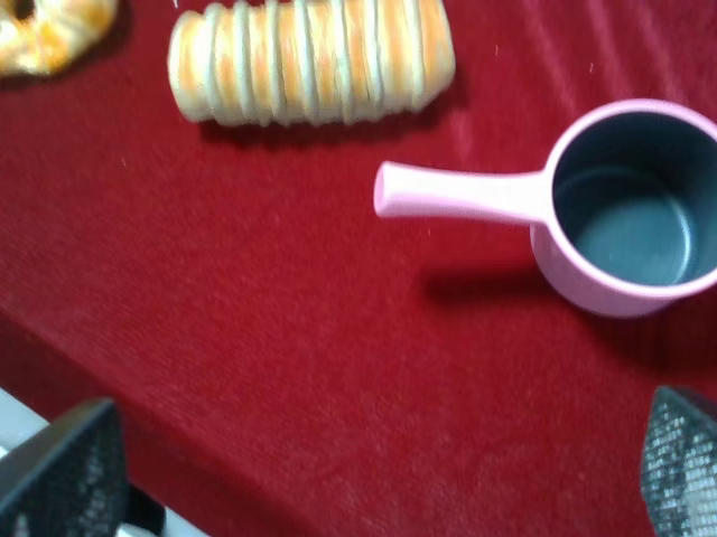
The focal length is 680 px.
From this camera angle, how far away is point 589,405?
319mm

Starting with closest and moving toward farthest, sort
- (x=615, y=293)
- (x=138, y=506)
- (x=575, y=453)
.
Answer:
1. (x=615, y=293)
2. (x=575, y=453)
3. (x=138, y=506)

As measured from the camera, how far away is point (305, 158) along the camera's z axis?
35.9cm

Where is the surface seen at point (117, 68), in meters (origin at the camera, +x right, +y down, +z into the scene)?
(-0.134, -0.110, 0.378)

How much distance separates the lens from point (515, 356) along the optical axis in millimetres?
327

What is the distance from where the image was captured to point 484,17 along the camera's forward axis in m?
0.374

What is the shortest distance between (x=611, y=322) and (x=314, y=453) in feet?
0.506

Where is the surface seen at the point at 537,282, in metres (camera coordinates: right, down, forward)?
(0.086, 0.006, 0.335)

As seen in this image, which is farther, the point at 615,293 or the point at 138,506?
the point at 138,506

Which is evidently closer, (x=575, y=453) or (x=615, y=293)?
(x=615, y=293)

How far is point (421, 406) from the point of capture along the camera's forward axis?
0.323 m

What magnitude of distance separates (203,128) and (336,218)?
0.089m

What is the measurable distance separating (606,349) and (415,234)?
10.7 centimetres

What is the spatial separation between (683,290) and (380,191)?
0.418 feet

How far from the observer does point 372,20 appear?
334 mm

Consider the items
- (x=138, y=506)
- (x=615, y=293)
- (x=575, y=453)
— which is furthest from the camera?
(x=138, y=506)

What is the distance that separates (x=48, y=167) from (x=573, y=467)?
11.95 inches

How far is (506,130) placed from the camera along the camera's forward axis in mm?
356

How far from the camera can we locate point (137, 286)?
346 mm

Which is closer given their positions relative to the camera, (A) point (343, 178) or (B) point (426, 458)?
(B) point (426, 458)

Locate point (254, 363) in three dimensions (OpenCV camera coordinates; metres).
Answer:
(-0.052, 0.046, 0.333)

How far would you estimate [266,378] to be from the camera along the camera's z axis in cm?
33.0

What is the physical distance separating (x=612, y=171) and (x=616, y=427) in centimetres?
12.5
